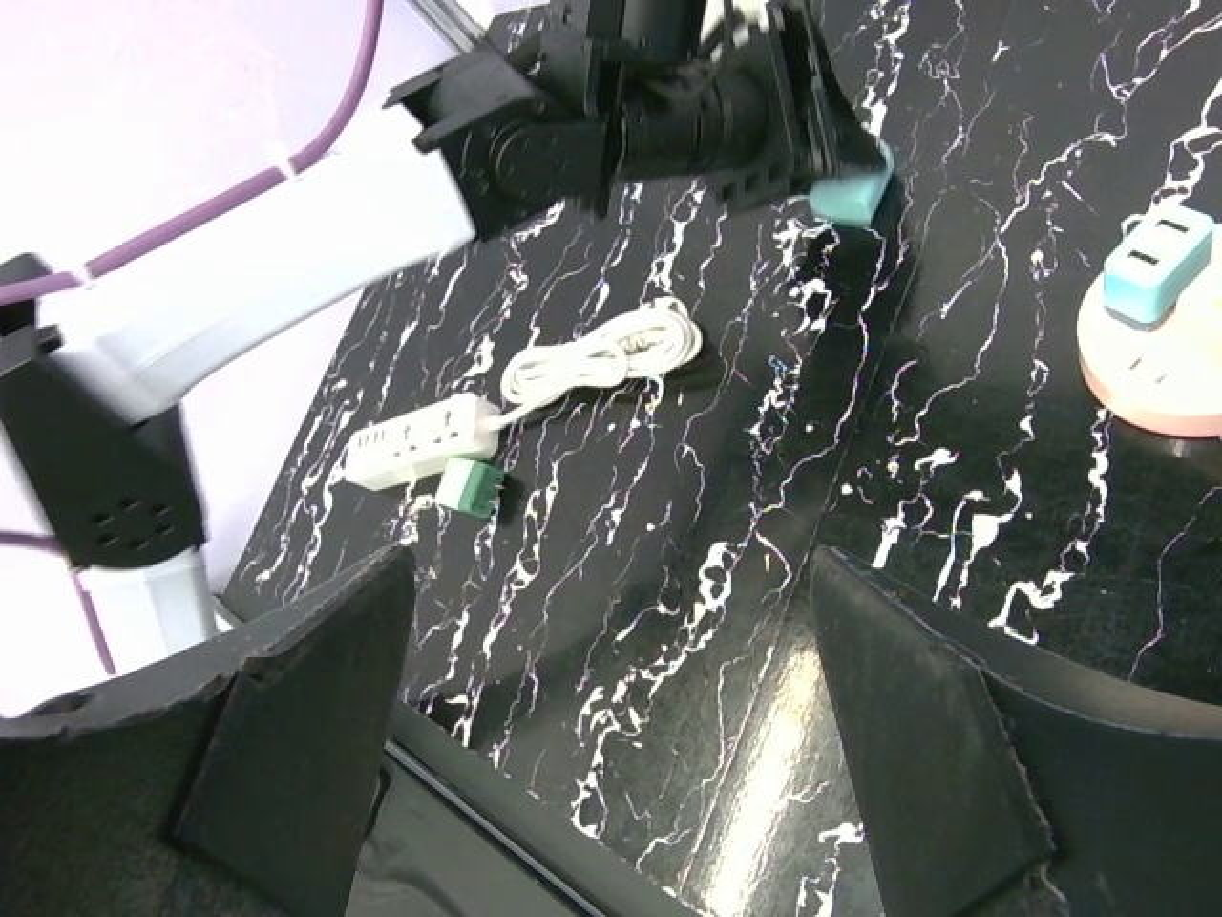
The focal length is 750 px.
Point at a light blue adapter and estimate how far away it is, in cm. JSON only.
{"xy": [1159, 266], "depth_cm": 32.6}
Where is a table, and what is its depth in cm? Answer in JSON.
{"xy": [611, 744], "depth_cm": 48.0}
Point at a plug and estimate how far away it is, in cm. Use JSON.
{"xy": [856, 191], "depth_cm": 48.0}
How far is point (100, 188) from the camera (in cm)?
67.9
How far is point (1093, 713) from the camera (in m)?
0.068
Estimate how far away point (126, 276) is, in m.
0.310
